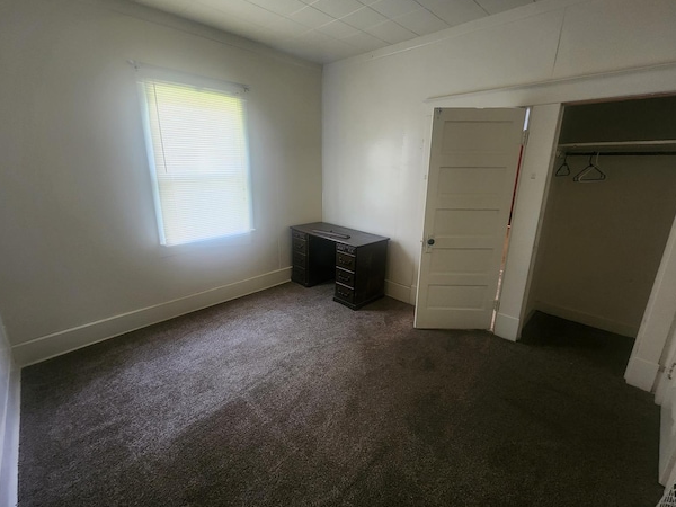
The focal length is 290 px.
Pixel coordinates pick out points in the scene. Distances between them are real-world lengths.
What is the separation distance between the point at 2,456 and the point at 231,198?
250 cm

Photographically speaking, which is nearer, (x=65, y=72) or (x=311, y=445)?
(x=311, y=445)

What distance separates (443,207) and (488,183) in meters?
0.42

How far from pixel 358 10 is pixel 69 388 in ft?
12.0

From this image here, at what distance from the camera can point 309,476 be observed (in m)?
1.55

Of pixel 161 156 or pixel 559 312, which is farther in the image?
pixel 559 312

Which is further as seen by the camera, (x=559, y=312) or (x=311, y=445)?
(x=559, y=312)

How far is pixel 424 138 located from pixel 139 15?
9.07 ft

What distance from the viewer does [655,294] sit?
83.7 inches

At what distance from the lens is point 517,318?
108 inches

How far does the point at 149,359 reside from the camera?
242cm

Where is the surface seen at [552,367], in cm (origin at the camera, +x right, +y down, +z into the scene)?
(174, 93, 244)

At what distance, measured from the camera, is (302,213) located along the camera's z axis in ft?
13.3

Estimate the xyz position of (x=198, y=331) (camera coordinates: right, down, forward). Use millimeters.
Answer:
(-1373, 765, 2844)

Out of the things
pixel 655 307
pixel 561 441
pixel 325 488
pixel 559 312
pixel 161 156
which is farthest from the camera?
pixel 559 312

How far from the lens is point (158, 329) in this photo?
2.85 metres

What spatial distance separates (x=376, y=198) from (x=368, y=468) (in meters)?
2.73

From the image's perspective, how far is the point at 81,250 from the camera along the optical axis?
95.0 inches

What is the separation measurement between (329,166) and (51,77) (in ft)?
9.18

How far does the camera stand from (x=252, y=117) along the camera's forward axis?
3254 millimetres

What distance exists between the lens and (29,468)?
1539 mm

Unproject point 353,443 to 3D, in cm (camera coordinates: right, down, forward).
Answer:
(9, 111, 174)

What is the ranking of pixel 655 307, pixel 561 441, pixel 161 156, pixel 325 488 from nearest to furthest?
pixel 325 488 < pixel 561 441 < pixel 655 307 < pixel 161 156
